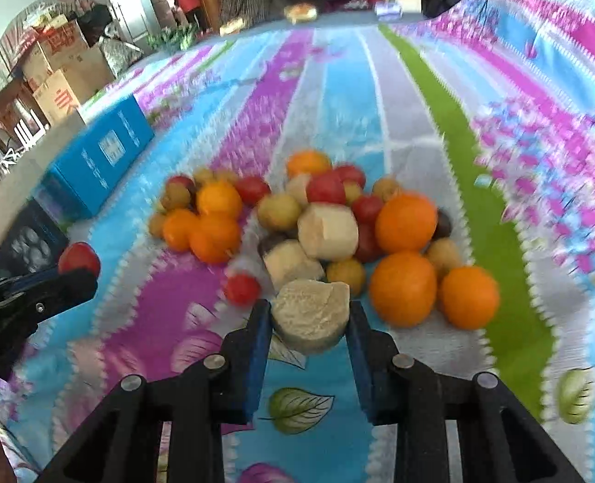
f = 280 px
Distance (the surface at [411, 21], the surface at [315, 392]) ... 966 mm.
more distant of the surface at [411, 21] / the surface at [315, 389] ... The surface at [411, 21].
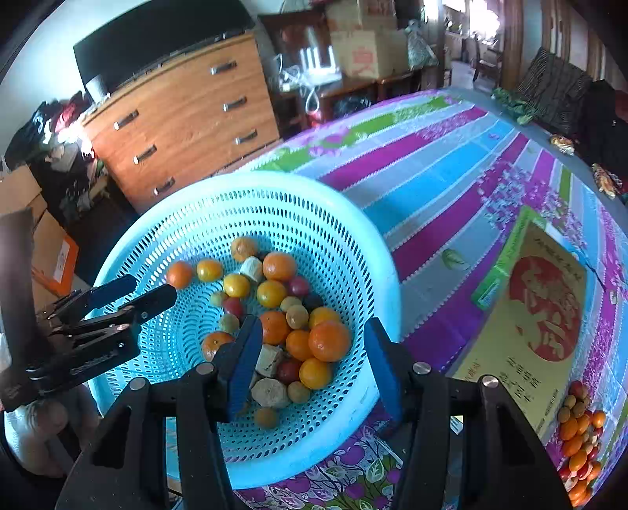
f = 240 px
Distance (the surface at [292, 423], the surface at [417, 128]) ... 669 mm.
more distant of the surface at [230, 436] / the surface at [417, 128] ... The surface at [417, 128].
